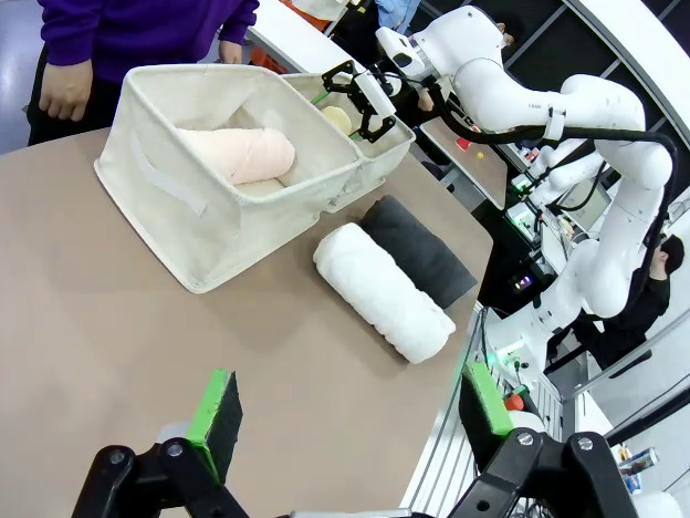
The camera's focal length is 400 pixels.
> Please tell me whether the spot at pixel (594, 44) or the spot at pixel (560, 132) is farther from the camera. Answer in a sentence.
I'd go with the spot at pixel (594, 44).
> Is the spot at pixel (302, 27) farther from the camera than the spot at pixel (294, 490)?
yes
> How far into the scene is the spot at pixel (558, 312), counting from the camera? Tell me briefly.
Around 89.3 cm.
> Nearer to camera: the spot at pixel (28, 360), or the spot at pixel (204, 285)? Answer in a sentence.
The spot at pixel (28, 360) is nearer.
> Distance, the spot at pixel (294, 490) to the spot at pixel (594, 44)? Answer in a sentence.
I get 475.7 cm.
